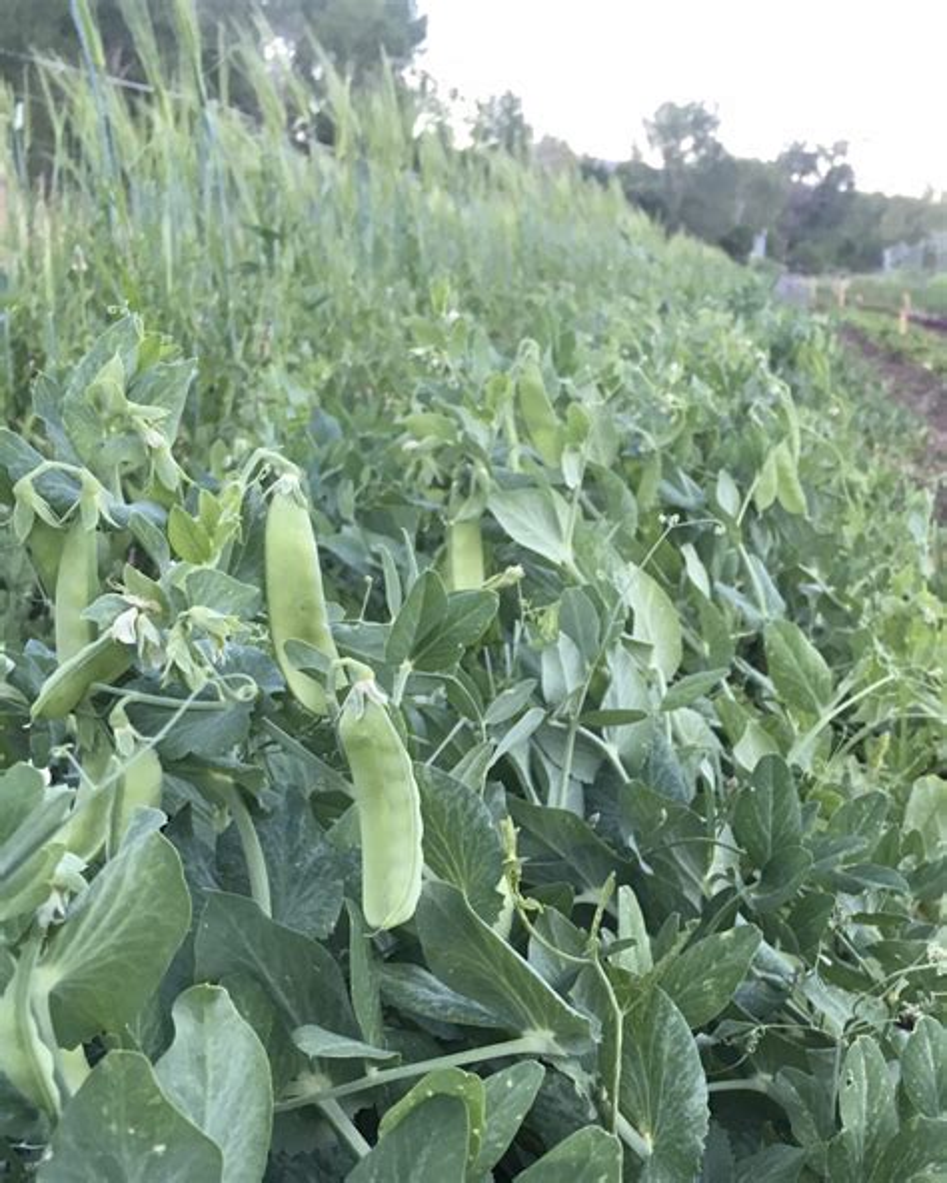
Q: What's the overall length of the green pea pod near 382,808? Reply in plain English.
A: Estimated 3.2 inches.
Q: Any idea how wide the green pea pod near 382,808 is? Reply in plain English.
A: I'd put it at 0.8 inches.
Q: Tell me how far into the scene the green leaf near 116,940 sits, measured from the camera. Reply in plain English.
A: Its depth is about 20.6 inches.
